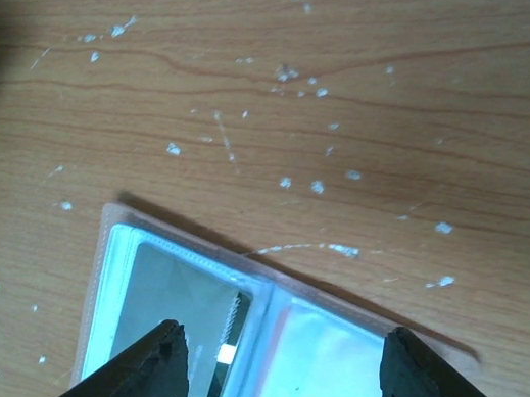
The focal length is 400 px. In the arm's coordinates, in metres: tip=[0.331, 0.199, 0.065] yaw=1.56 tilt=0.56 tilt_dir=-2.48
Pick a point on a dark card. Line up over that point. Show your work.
Dark card: at (175, 303)
Spot straight below the gripper: (343, 285)
Error right in the image ≈ -0.066 m
Error up in the image ≈ -0.011 m
Image right, in the arm's axes = (cos(yaw), sin(yaw)) = (cos(1.56), sin(1.56)) = (0.011, 1.000)
Image up, in the arm's axes = (-sin(yaw), cos(yaw)) = (-1.000, 0.011)
Move = error right × image right + error up × image up = -0.066 × (0.011, 1.000) + (-0.011) × (-1.000, 0.011) = (0.010, -0.066) m
Target = tip + move = (0.331, 0.199) + (0.010, -0.066) = (0.341, 0.133) m
Distance to move = √(0.010² + (-0.066)²) = 0.067 m
Lined up before moving (within 0.02 m)? 0.067 ≥ 0.02, so no
